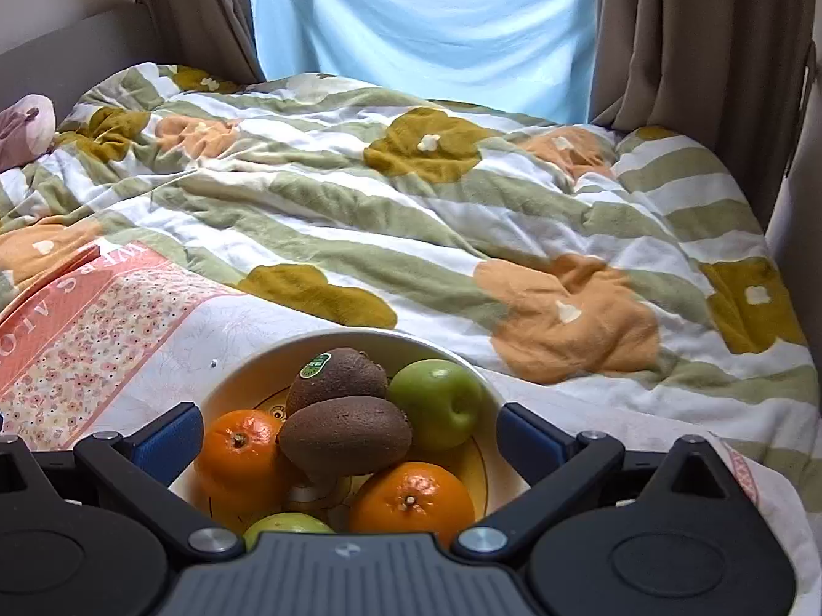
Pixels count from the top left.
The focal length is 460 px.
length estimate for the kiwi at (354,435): 6.6 cm.
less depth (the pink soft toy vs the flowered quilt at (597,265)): The flowered quilt.
